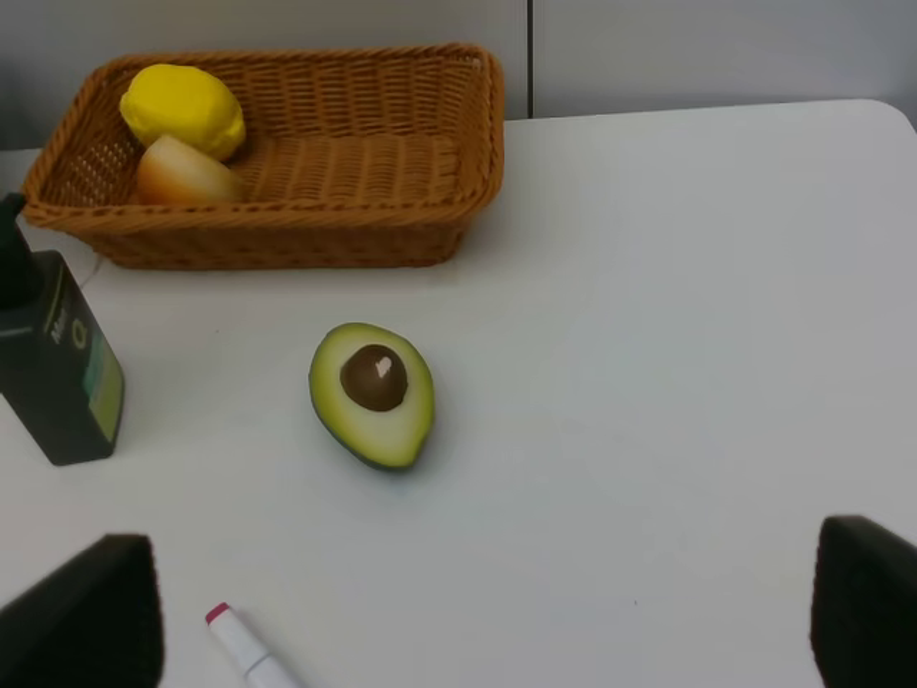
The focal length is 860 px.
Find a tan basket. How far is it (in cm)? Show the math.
Location: (288, 237)
Endpoints: (32, 168), (503, 152)
Size in pixels = √((503 - 32)² + (168 - 152)²) = 471 px
Actual size ≈ 30.3 cm
Distance from the camera = focal length · actual size / size in pixels = 860 · 30.3 / 471 = 55.3 cm
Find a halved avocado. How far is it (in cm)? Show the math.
Location: (374, 394)
Endpoints: (310, 368), (433, 421)
Size in pixels = √((433 - 310)² + (421 - 368)²) = 134 px
Actual size ≈ 7.2 cm
Distance from the camera = focal length · actual size / size in pixels = 860 · 7.2 / 134 = 46.2 cm
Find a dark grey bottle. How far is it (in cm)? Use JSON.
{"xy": [58, 366], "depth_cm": 41.8}
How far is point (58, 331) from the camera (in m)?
0.42
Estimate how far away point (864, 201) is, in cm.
58.4
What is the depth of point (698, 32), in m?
0.65
